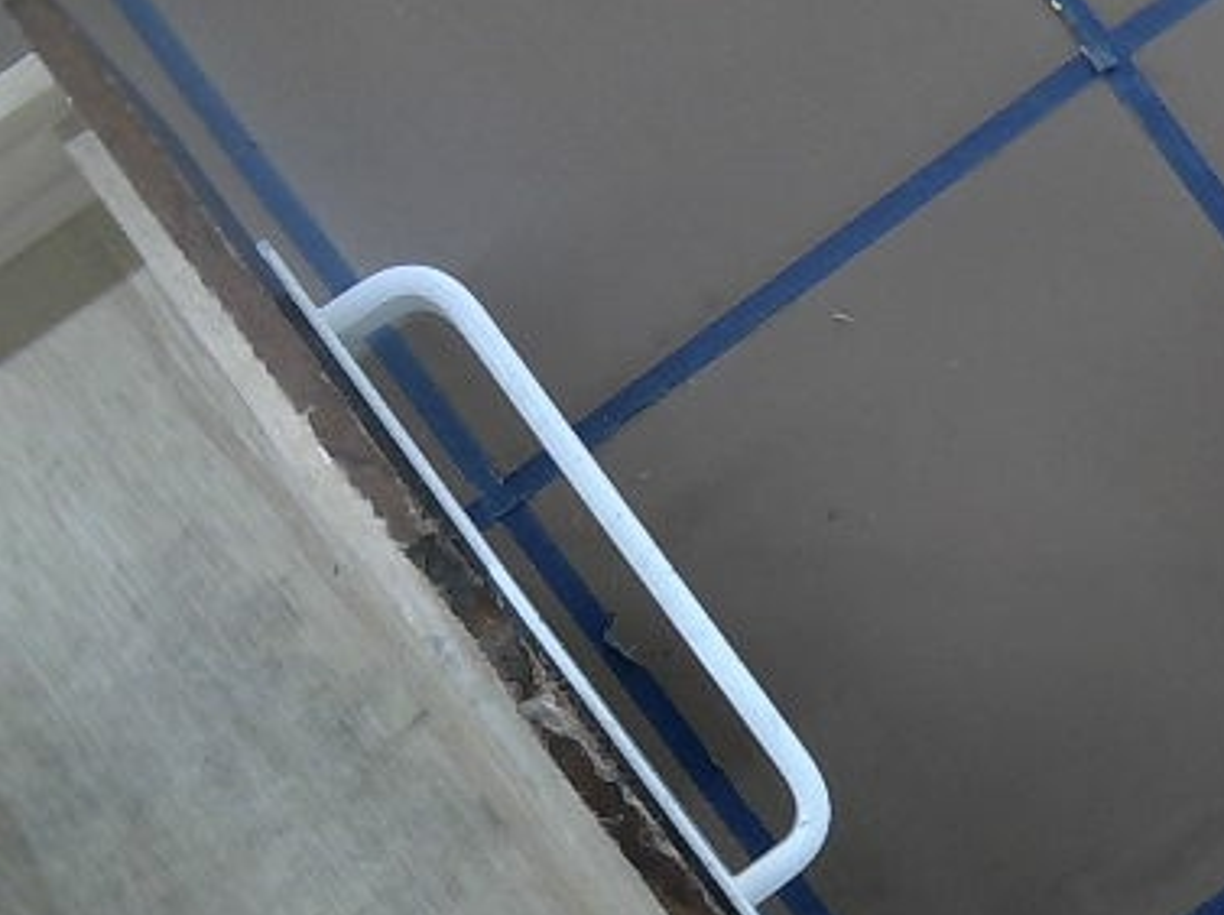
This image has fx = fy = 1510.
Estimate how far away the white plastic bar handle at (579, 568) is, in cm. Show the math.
Real span ≈ 16.5 cm
Opposite edges: (367, 277), (801, 872)
Span in pixels = √((801 − 367)² + (872 − 277)²) = 736 px
Distance = focal length × real span ÷ span in pixels = 1510 × 16.5 ÷ 736 = 33.9 cm
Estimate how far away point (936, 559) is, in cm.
48.1
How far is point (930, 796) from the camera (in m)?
0.482
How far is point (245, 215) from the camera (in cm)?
49.0
